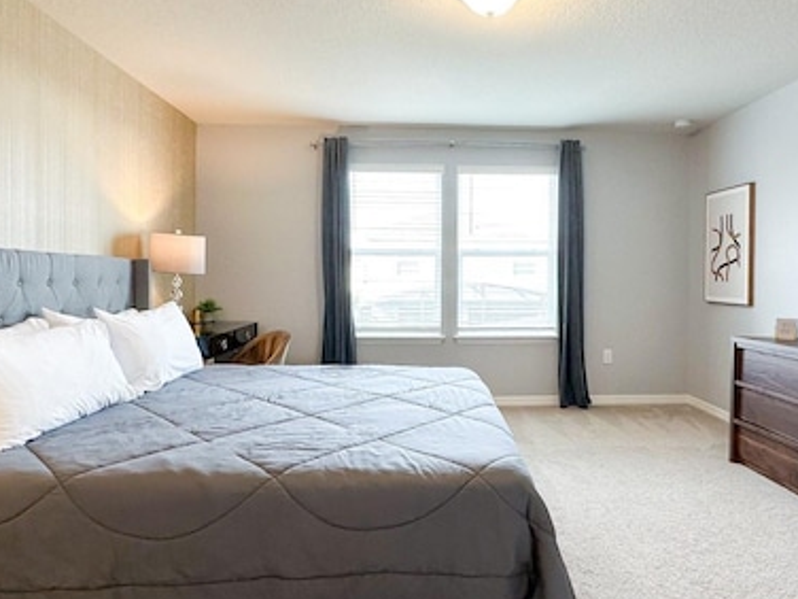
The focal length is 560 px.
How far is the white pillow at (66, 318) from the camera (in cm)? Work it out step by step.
Edges: (39, 311), (83, 322)
Actual size ≈ 20.8 cm
Apparent size = √((83 − 39)² + (322 − 311)²) = 45 px
Depth = focal length × actual size / apparent size = 560 × 20.8 / 45 = 258.8 cm
